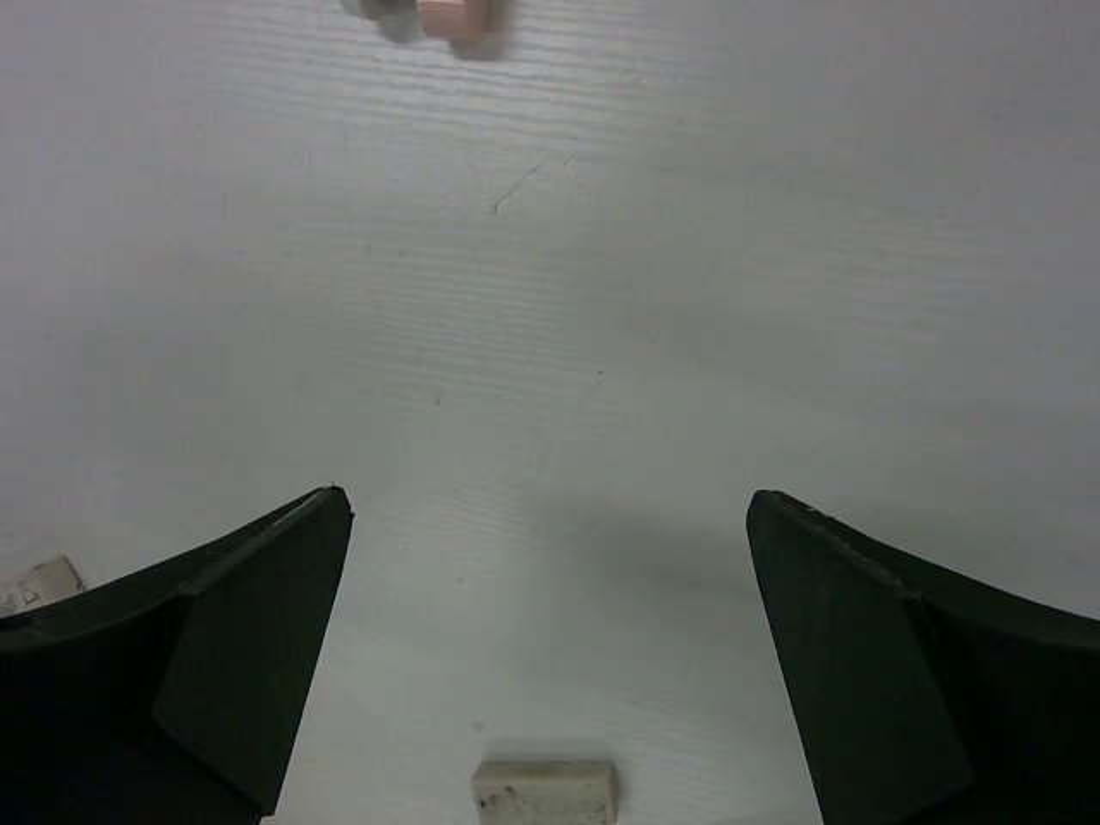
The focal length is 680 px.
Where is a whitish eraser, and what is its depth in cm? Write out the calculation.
Position in the image: (543, 793)
Edges: (473, 790), (617, 790)
Apparent size = 617 - 473 = 144 px
True size ~ 5.4 cm
Distance = focal length * true size / apparent size = 680 * 5.4 / 144 = 25.5 cm
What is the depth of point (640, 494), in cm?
22.6
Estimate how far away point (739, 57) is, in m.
0.194
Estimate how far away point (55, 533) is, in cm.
28.5
